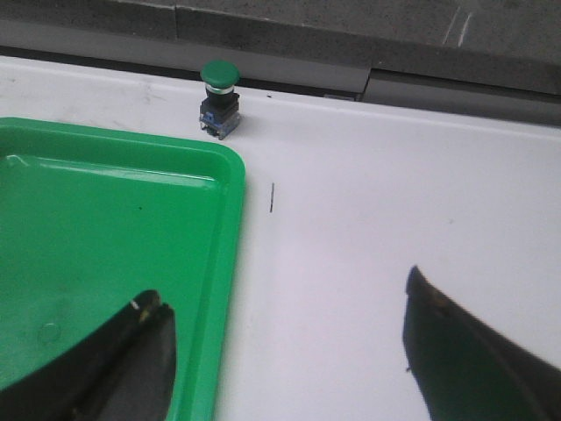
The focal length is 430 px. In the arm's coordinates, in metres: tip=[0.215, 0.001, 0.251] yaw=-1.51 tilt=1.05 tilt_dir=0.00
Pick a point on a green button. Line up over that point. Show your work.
Green button: pixel (219, 74)
Spot straight below the gripper: below the image
Offset right in the image ≈ -0.047 m
Offset up in the image ≈ 0.318 m
Image right, in the arm's axes = (cos(yaw), sin(yaw)) = (cos(-1.51), sin(-1.51)) = (0.061, -0.998)
Image up, in the arm's axes = (-sin(yaw), cos(yaw)) = (0.998, 0.061)
Move = offset right × image right + offset up × image up = -0.047 × (0.061, -0.998) + 0.318 × (0.998, 0.061) = (0.314, 0.066) m
Target = tip + move = (0.215, 0.001) + (0.314, 0.066) = (0.529, 0.067) m
Length of the move = √(0.314² + 0.066²) = 0.321 m
Lined up before the move (within 0.02 m)? 0.321 ≥ 0.02, so no
